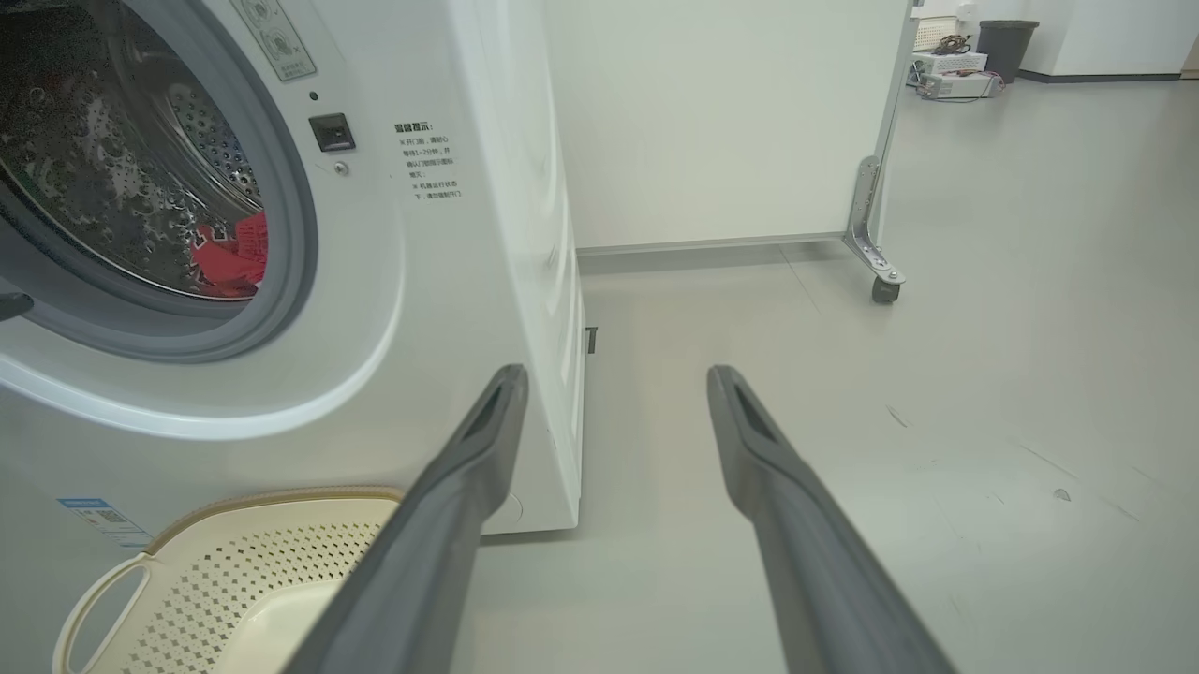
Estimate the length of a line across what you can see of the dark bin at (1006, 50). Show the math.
Real size ~ 22.7 cm
Endpoints: (977, 47), (1025, 53)
Size in pixels = sqrt((1025 - 977)**2 + (53 - 47)**2) = 48 px
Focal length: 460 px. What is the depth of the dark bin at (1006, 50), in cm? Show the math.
Depth = focal length * real size / size in pixels = 460 * 22.7 / 48 = 217.5 cm
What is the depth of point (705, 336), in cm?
82.1
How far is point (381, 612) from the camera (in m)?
0.05
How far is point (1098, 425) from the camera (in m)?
0.59
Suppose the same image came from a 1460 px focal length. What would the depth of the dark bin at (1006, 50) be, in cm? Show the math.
Depth = focal length * real size / size in pixels = 1460 * 22.7 / 48 = 690.5 cm
